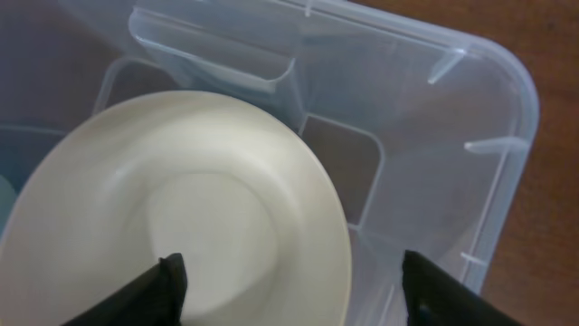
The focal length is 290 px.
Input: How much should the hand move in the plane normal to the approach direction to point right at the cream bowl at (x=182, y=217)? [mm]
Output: 78 millimetres left; 56 millimetres down
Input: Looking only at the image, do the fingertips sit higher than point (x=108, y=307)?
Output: Yes
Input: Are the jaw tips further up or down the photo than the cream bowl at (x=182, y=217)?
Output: Down
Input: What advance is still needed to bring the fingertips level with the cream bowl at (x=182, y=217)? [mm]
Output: Approx. 107 millimetres
